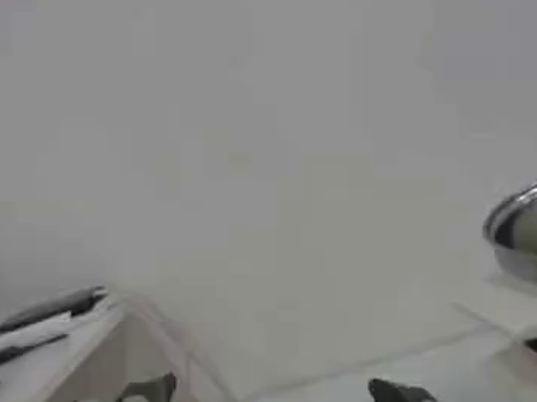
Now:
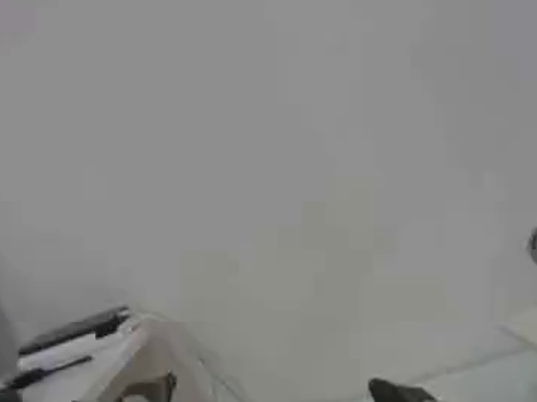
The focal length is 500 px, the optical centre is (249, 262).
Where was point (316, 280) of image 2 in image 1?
[289, 260]
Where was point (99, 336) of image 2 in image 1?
[74, 314]
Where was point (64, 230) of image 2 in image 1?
[39, 209]
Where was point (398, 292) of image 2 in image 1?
[369, 272]
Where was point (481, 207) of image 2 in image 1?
[450, 190]
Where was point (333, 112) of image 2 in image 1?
[306, 94]
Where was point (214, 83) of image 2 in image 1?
[188, 63]
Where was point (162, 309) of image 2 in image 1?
[138, 288]
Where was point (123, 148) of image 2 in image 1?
[97, 128]
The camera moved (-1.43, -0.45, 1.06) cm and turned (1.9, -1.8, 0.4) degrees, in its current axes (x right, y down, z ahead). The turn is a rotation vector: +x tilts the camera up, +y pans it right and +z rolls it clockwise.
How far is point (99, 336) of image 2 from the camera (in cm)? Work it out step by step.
Match in image 1: (74, 314)
Lens distortion: small
Without the rotation = (74, 314) rotated by (-1.9, 1.8, -0.4) degrees = (91, 331)
Parallax in x = 91 - 99 = -8 px, too small to triangulate
Estimated depth ≈ 67.6 cm
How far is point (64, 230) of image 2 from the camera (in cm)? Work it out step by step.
Match in image 1: (39, 209)
Lens distortion: small
Without the rotation = (39, 209) rotated by (-1.9, 1.8, -0.4) degrees = (58, 228)
Parallax in x = 58 - 64 = -6 px, too small to triangulate
Estimated depth ≈ 72.8 cm
